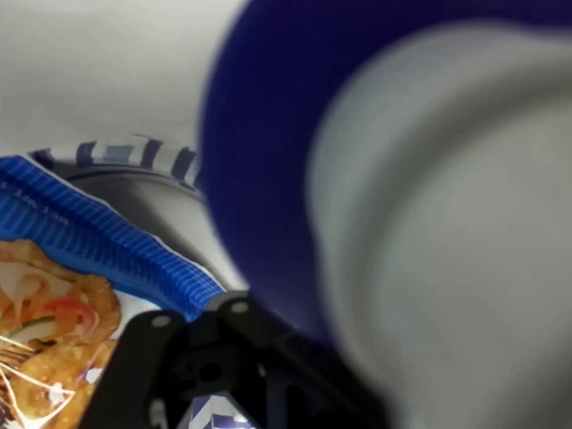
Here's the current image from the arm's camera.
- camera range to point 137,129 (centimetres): 13.3
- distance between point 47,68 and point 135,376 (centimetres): 8.4
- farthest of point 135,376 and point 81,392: point 81,392
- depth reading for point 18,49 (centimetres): 11.8
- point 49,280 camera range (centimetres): 15.2
